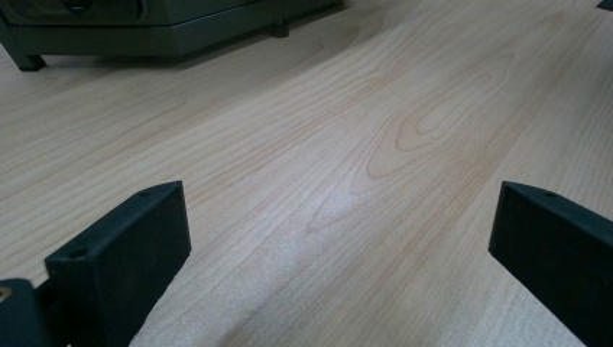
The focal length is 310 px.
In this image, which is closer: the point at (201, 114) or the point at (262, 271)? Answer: That would be the point at (262, 271).
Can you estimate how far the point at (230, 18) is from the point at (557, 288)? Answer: They're about 0.205 m apart.
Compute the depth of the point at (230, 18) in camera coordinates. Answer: I'd estimate 0.196 m.
